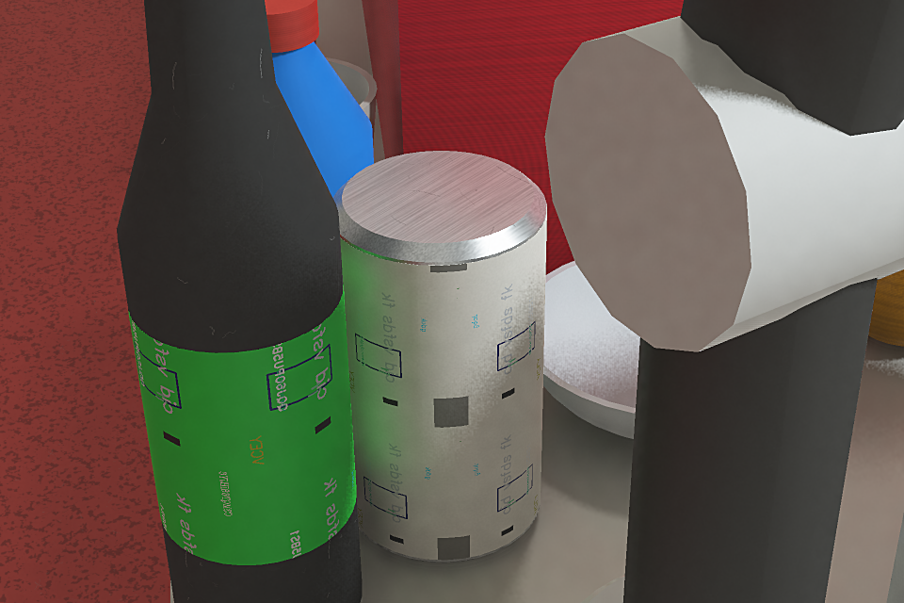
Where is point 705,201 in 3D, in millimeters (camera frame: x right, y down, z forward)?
(49, -19, 290)

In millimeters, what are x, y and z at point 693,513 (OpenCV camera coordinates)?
(57, 50, 352)

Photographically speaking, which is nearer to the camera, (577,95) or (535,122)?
(577,95)

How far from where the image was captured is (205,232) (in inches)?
14.98

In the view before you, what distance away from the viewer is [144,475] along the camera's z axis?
153.2cm

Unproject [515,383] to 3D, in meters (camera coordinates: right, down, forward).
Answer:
(0.020, 0.025, 0.461)

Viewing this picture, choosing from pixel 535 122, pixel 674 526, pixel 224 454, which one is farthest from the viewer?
pixel 535 122

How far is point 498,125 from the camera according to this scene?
1.872 feet

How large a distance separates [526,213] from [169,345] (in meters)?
0.113

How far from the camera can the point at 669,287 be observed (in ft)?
1.014

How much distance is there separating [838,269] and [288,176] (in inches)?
5.86

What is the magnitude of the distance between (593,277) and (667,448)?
0.046 m

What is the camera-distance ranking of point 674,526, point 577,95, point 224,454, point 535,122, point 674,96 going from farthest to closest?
point 535,122, point 224,454, point 674,526, point 577,95, point 674,96

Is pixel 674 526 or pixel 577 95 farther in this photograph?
pixel 674 526

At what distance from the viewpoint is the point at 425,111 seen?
564 millimetres

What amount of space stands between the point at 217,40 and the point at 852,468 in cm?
28.7

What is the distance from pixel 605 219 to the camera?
32.2cm

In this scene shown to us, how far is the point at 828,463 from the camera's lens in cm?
34.5

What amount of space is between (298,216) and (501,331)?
85 millimetres

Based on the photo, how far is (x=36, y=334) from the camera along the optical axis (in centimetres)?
175.2

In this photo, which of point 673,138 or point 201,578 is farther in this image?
point 201,578

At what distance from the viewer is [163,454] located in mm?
426

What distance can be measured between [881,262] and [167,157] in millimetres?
177
